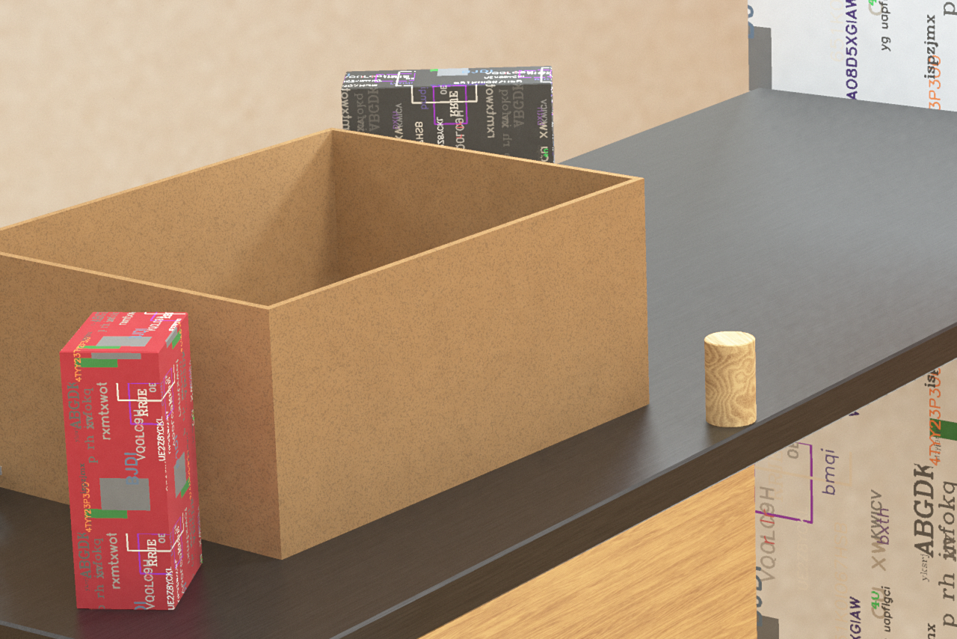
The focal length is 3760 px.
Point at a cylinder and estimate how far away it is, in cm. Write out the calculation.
Position in the image: (730, 379)
Edge pixels: (729, 331), (731, 427)
Apparent size = sqrt((731 - 729)^2 + (427 - 331)^2) = 96 px
True size: about 6.8 cm
Distance = focal length * true size / apparent size = 3760 * 6.8 / 96 = 266.3 cm
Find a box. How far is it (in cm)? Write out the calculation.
Position in the image: (131, 460)
Edge pixels: (122, 312), (139, 609)
Apparent size = sqrt((139 - 122)^2 + (609 - 312)^2) = 297 px
True size: about 19.0 cm
Distance = focal length * true size / apparent size = 3760 * 19.0 / 297 = 240.5 cm
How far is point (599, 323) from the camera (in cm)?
268.4
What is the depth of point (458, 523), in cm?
250.9
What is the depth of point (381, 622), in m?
2.351
